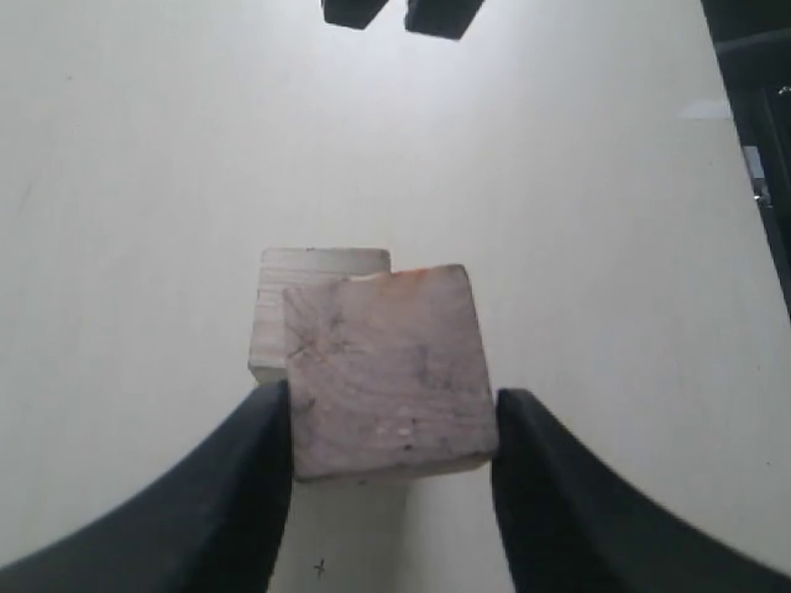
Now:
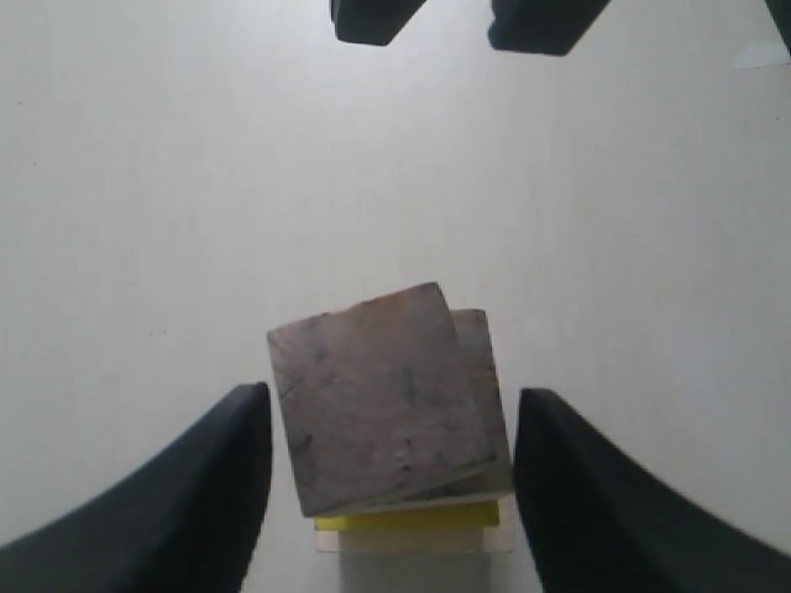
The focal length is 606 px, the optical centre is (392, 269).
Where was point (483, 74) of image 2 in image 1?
[461, 102]
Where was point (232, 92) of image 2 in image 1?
[247, 93]
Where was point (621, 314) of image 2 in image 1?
[545, 311]
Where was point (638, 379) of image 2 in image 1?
[551, 366]
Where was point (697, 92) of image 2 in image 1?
[640, 136]
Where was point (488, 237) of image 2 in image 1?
[444, 237]
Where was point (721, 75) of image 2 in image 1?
[663, 124]
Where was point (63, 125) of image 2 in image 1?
[101, 105]
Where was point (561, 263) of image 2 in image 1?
[502, 264]
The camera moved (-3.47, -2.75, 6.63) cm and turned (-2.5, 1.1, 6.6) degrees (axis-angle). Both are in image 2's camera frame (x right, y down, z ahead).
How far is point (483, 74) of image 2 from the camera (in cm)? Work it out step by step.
In image 1: (461, 102)
Lens distortion: small
With the camera's turn undone = (461, 102) rotated by (2.5, -1.1, -6.6) degrees = (429, 67)
Shift in x = 429 - 483 = -54 px
Pixels from centre = 429 - 392 = 37 px
Depth = (focal length · move right - pixels from centre · move ahead) / shift = (606 · (-3.47) - 37 · 6.63) / (-54) = (-2102.82 - 245.31) / (-54) = -2348.13 / (-54) = 43.5 cm
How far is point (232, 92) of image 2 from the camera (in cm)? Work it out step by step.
In image 1: (247, 93)
Lens distortion: small
With the camera's turn undone = (247, 93) rotated by (2.5, -1.1, -6.6) degrees = (211, 82)
Shift in x = 211 - 232 = -21 px
Pixels from centre = 211 - 392 = -181 px
Depth = (focal length · move right - pixels from centre · move ahead) / shift = (606 · (-3.47) - (-181) · 6.63) / (-21) = (-2102.82 - (-1200.03)) / (-21) = -902.79 / (-21) = 43.0 cm
